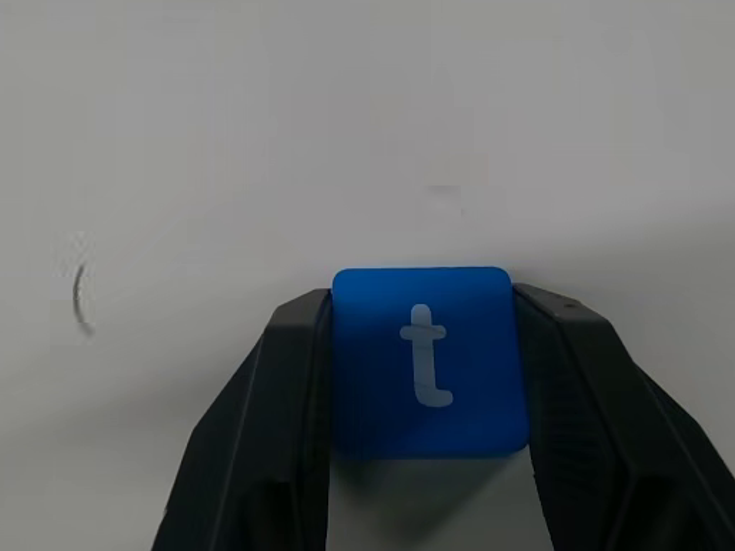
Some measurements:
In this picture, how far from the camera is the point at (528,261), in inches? 4.4 inches
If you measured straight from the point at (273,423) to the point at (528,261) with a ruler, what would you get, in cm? 6.7 centimeters
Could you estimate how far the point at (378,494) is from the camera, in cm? 9.8 centimeters
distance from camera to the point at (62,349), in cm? 10.5 centimeters
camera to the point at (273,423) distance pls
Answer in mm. 64 millimeters
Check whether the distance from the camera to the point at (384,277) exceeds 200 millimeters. no
